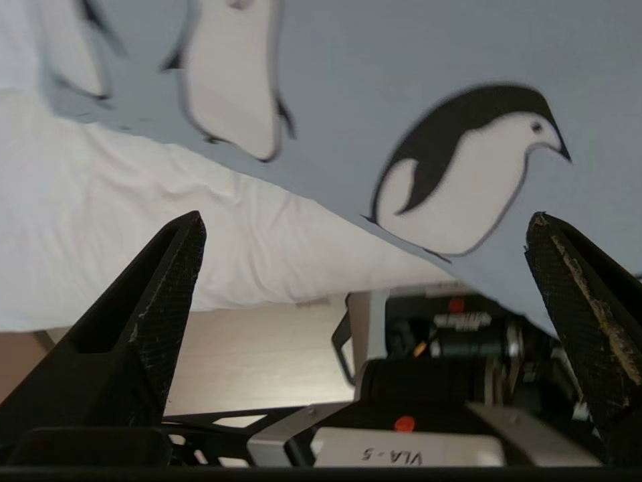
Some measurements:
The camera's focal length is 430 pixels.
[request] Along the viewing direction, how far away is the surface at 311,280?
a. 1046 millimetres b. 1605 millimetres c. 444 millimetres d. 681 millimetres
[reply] c
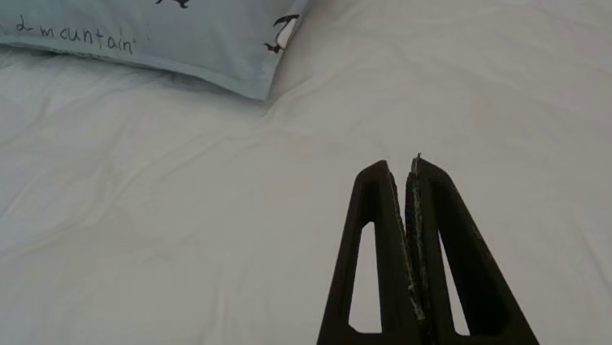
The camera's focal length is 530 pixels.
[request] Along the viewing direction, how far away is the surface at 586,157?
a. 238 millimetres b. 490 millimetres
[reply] b
